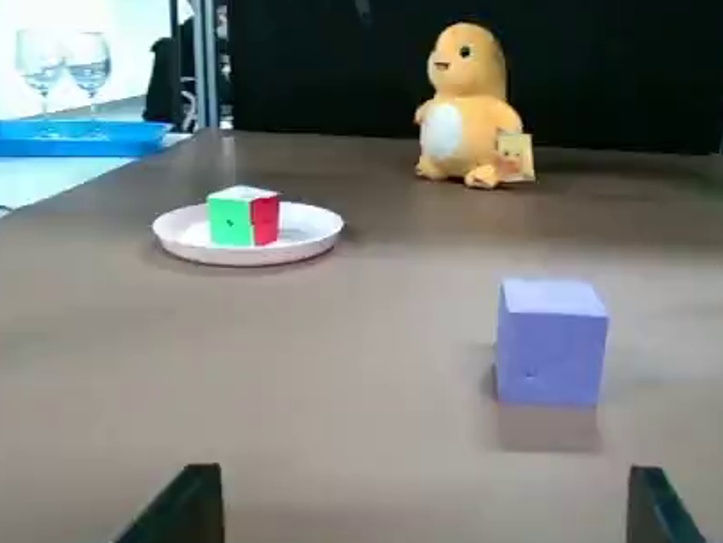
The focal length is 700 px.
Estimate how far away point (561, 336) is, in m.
0.41
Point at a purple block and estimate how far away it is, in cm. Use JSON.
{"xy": [552, 320], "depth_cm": 40.4}
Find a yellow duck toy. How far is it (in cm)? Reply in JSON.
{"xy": [459, 124], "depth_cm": 101.9}
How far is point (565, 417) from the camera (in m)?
0.41
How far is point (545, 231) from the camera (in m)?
0.82
